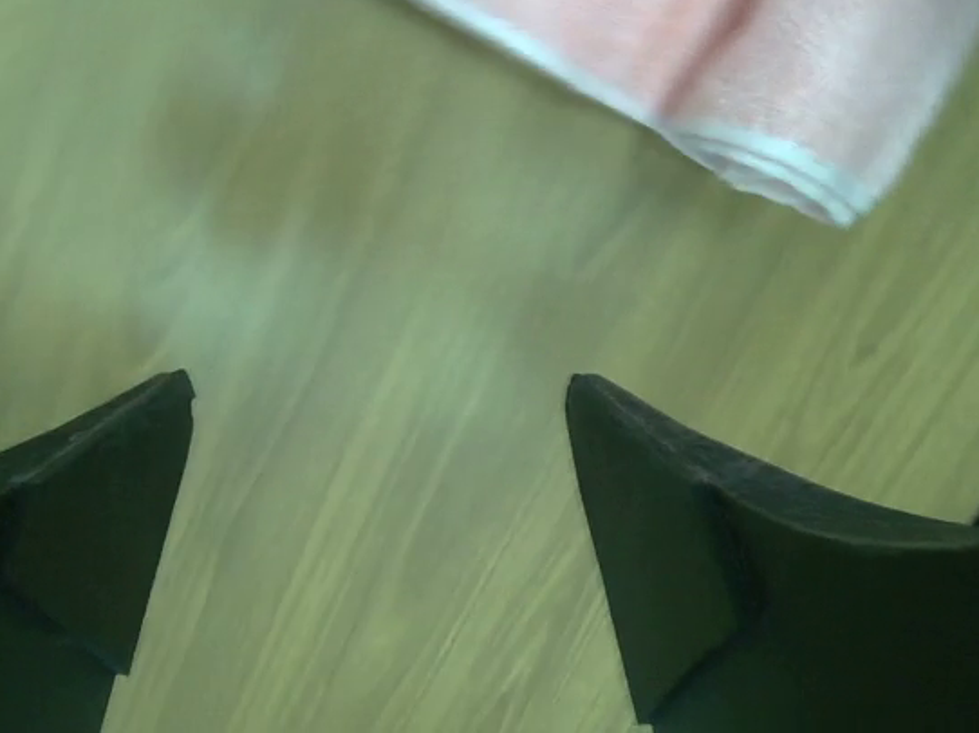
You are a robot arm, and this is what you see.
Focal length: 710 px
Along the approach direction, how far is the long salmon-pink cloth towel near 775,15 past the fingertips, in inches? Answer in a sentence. Only counting the approach direction, the long salmon-pink cloth towel near 775,15 is forward of the fingertip plane by 5.3 in.
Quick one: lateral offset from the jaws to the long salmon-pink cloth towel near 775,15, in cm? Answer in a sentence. The left/right displacement of the long salmon-pink cloth towel near 775,15 relative to the tool tip is 12.6 cm right.
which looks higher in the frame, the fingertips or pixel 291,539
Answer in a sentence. In the frame, the fingertips appear higher than pixel 291,539.
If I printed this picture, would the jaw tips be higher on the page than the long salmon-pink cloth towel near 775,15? No.
